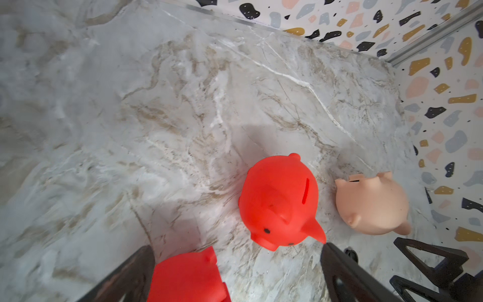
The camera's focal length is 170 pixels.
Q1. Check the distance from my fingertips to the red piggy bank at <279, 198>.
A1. approximately 108 mm

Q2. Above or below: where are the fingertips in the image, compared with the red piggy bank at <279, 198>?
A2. below

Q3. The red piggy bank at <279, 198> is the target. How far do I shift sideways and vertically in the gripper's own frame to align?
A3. right by 46 mm / down by 38 mm

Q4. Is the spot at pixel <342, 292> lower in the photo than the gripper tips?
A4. yes

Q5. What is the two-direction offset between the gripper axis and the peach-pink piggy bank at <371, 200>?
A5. right by 223 mm / down by 101 mm

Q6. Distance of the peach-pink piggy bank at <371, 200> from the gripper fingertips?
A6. approximately 293 mm

